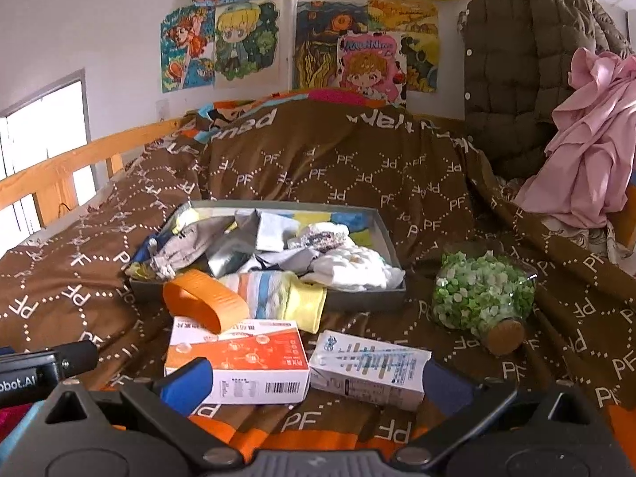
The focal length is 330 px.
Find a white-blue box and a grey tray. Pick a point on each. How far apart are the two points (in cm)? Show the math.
White-blue box: at (368, 367), depth ≈ 29.9 cm
Grey tray: at (358, 299), depth ≈ 38.1 cm
Offset in the image plane ≈ 6.0 cm
Depth offset = 38.1 - 29.9 = 8.2 cm
Total distance = √(offset in the image plane² + depth offset²) = √(6.0² + 8.2²) = 10.2 cm
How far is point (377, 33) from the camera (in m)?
0.914
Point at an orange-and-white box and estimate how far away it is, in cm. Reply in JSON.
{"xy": [236, 363], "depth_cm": 27.3}
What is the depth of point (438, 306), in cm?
37.3
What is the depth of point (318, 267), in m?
0.384
